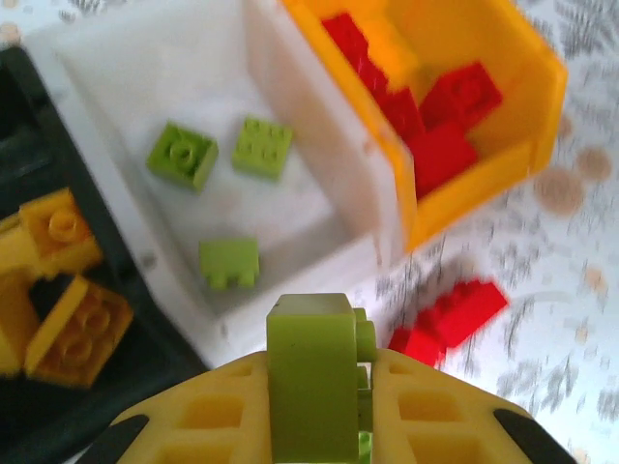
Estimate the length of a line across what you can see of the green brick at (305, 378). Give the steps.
Physical size ≈ 1.9 cm
Endpoints: (269, 378), (359, 378)
Size in pixels = 359 - 269 = 90 px
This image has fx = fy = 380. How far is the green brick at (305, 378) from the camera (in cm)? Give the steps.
Distance from the camera = focal length × physical size / size in pixels = 380 × 1.9 / 90 = 8.0 cm
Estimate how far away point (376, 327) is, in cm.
23.8
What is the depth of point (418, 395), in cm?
7.1
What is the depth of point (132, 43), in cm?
19.5
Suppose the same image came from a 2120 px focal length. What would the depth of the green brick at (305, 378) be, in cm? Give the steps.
Distance from the camera = focal length × physical size / size in pixels = 2120 × 1.9 / 90 = 44.8 cm
